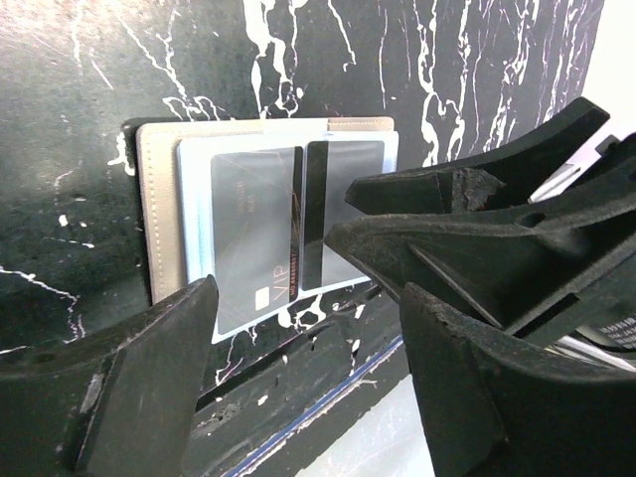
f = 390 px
What's the straight distance from the spot at pixel x=258, y=301 over to the spot at pixel x=97, y=278? [meters] Round it.

They're about 0.08 metres apart.

Depth of the spot at pixel x=592, y=225 from the viewer? [meters] Round it.

It's roughly 0.13 metres from the lens.

Which one is closer up, the spot at pixel x=35, y=171 or the spot at pixel x=97, y=278?

It's the spot at pixel x=35, y=171.

Need the closer of the spot at pixel x=258, y=301 and the spot at pixel x=17, y=103 to the camera.

The spot at pixel x=17, y=103 is in front.

Check whether the distance from the camera to the spot at pixel x=567, y=240 exceeds 0.3 metres. (yes/no)

No.

Is the spot at pixel x=18, y=286 at less than 0.06 metres from the camera? (yes/no)

No.

